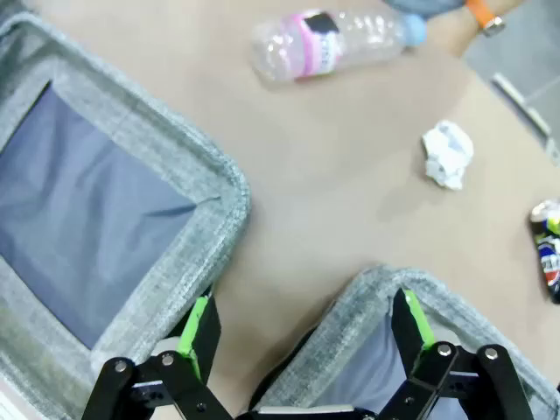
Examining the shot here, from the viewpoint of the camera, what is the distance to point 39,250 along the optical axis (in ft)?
0.74

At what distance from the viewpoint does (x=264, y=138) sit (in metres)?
0.26

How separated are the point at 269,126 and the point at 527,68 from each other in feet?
6.14

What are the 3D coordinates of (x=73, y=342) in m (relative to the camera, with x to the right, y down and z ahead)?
(-0.173, 0.105, 0.218)

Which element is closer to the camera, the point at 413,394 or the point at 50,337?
the point at 413,394

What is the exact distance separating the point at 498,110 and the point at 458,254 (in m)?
0.18

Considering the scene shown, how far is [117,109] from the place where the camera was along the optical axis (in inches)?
9.48

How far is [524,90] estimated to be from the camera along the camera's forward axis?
1326 mm

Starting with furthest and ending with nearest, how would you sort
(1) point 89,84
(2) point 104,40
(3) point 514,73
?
(3) point 514,73, (2) point 104,40, (1) point 89,84

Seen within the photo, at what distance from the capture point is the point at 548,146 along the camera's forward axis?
1.33 meters

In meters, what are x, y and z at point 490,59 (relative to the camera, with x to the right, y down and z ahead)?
(1.175, -0.877, 1.344)

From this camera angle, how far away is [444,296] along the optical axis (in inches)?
7.37

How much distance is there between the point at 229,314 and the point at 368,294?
109 mm

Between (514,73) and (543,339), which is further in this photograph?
(514,73)

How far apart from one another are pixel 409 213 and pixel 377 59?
14.5cm

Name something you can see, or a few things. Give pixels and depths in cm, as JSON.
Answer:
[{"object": "white paper ball", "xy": [448, 152], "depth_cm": 26.3}, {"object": "dark multicoloured can", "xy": [546, 248], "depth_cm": 25.9}, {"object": "bottle", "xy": [337, 39], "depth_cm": 22.7}]

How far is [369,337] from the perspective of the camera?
0.795ft

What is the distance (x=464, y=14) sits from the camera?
31.0 centimetres
